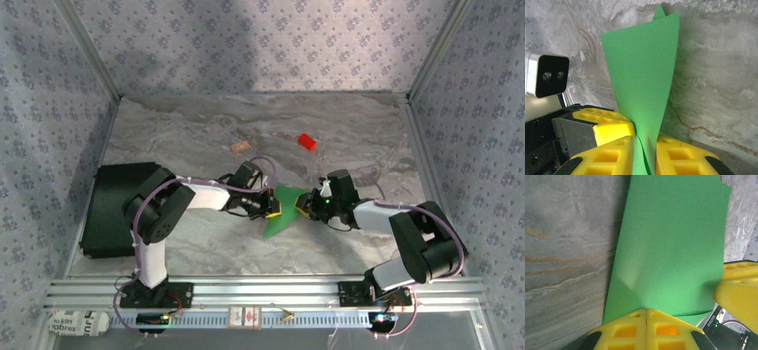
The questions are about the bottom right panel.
Input: Distance between the paper located at [670, 248] and the spot at [733, 184] please
A. 13 mm
B. 124 mm
C. 59 mm
D. 28 mm
Output: B. 124 mm
Input: Which one's further back, the spot at [638, 196] or the spot at [689, 219]?
A. the spot at [689, 219]
B. the spot at [638, 196]
Output: A. the spot at [689, 219]
Input: Checking: how far is the paper located at [670, 248] from my camera right now?
A. 85 mm
B. 48 mm
Output: A. 85 mm
Input: How far does the camera sit from the spot at [713, 215]?
A. 144 mm
B. 102 mm
Output: B. 102 mm
Input: The spot at [627, 266] — depth?
A. 188 mm
B. 67 mm
C. 112 mm
Output: B. 67 mm
